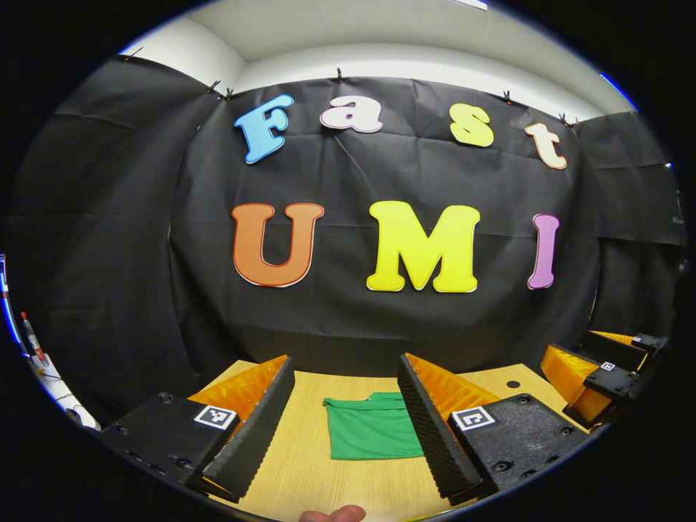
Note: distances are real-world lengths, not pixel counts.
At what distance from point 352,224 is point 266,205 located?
0.279 m

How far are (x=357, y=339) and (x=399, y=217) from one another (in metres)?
0.430

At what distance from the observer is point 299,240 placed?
26.15 inches

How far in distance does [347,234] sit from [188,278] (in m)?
0.562

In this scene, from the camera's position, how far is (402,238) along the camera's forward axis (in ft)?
2.117

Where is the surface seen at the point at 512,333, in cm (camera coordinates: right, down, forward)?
(55.2, 27.7, 60.1)

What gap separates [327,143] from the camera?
0.677 meters

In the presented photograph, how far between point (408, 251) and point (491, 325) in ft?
1.266

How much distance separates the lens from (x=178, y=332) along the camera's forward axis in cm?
61.9

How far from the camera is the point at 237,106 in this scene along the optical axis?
726 mm

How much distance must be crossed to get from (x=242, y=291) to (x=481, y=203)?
2.698 ft

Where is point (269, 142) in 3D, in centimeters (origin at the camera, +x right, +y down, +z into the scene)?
(-28.7, -48.8, 70.5)

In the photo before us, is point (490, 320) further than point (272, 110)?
No

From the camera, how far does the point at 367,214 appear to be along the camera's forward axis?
0.657 meters

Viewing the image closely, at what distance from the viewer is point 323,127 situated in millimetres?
687

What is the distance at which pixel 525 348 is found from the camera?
58.7cm

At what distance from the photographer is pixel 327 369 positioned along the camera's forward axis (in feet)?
2.223

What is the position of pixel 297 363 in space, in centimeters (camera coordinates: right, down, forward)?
(-16.7, 38.0, 67.9)

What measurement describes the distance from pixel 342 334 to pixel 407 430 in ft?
1.251
